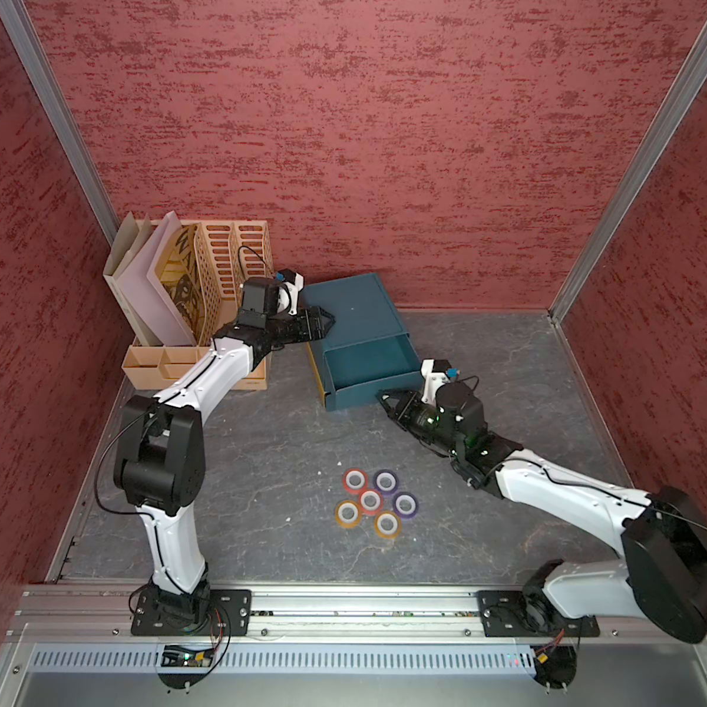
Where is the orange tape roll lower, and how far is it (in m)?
(387, 524), 0.860 m
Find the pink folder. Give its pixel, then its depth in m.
(160, 327), 0.998 m
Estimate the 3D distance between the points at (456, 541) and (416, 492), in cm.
11.9
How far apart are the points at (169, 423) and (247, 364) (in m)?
0.16
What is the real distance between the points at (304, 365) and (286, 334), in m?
0.32
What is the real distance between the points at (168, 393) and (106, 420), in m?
0.64
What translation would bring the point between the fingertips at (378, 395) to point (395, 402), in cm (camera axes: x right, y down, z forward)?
2.9, 1.0, -2.9
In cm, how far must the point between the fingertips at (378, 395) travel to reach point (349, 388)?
6.7
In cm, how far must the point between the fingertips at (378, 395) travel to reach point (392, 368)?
10.1
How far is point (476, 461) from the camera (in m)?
0.64
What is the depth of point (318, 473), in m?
0.93
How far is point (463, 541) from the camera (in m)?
0.84
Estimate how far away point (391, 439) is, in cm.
98.2
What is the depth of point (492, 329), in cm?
120.1
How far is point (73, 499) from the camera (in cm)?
93.1
